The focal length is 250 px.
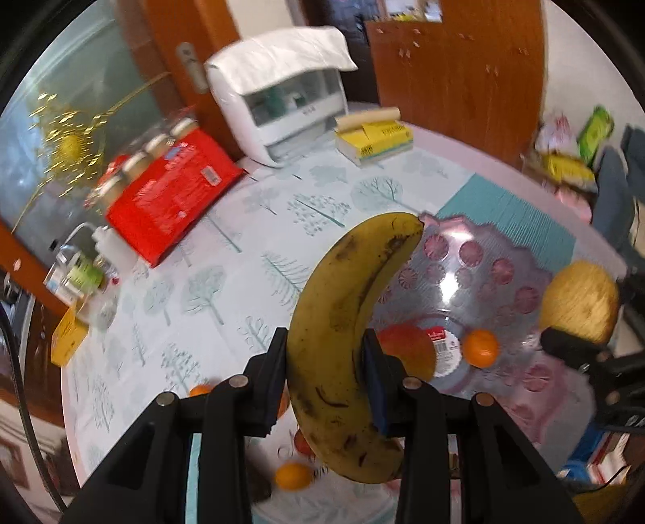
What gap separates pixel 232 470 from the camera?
4.3cm

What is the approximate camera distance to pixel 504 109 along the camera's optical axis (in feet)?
3.32

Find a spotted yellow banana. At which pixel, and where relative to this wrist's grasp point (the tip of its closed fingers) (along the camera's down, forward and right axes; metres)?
(347, 331), offset (-0.011, -0.030, 0.011)

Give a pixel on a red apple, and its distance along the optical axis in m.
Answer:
(407,351), 0.188 m

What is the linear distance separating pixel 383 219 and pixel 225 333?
27.3 centimetres

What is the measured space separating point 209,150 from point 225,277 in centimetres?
28.9

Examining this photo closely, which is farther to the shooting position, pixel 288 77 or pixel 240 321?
pixel 288 77

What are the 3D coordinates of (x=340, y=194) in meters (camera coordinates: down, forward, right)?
(-0.134, 0.410, 0.034)

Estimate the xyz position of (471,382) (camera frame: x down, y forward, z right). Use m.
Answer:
(0.113, 0.203, 0.156)

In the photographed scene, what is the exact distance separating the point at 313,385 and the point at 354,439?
3.0 cm

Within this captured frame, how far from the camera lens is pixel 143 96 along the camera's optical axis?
365 millimetres

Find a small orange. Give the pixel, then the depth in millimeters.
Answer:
[480,348], 192 millimeters

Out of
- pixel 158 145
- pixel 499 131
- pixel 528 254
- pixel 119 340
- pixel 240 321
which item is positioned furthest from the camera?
pixel 499 131

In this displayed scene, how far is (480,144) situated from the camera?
54.61 inches

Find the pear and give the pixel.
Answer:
(579, 300)

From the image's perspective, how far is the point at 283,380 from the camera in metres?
0.10

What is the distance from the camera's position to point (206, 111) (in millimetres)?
465

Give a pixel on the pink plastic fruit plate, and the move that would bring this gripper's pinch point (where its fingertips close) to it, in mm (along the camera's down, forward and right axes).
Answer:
(504,258), offset (-50, 83, 198)

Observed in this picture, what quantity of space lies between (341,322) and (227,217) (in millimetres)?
419

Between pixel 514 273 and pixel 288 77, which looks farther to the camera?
pixel 288 77

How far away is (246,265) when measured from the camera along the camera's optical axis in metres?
0.37

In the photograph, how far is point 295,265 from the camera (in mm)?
345
